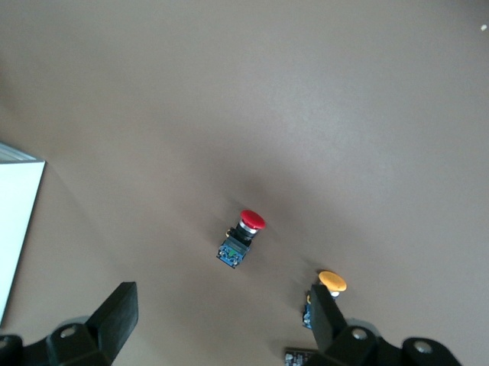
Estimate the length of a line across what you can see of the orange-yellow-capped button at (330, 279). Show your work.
True size ≈ 3.7 cm
Opposite edges: (322, 271), (343, 291)
Size in the image = sqrt((343 - 322)^2 + (291 - 271)^2) = 29 px
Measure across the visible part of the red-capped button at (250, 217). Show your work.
True size ≈ 3.6 cm
Opposite edges: (243, 210), (261, 228)
Size in the image = sqrt((261 - 243)^2 + (228 - 210)^2) = 25 px
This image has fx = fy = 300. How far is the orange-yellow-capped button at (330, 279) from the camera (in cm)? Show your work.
Depth = focal length * true size / size in the image = 300 * 3.7 / 29 = 38.3 cm
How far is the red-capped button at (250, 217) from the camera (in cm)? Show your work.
Depth = focal length * true size / size in the image = 300 * 3.6 / 25 = 43.2 cm
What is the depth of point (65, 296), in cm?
50.5
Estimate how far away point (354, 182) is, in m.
0.40
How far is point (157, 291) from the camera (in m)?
0.47
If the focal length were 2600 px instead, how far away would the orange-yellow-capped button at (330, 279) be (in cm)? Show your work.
Depth = focal length * true size / size in the image = 2600 * 3.7 / 29 = 331.7 cm
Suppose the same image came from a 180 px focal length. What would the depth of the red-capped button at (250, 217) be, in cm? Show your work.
Depth = focal length * true size / size in the image = 180 * 3.6 / 25 = 25.9 cm
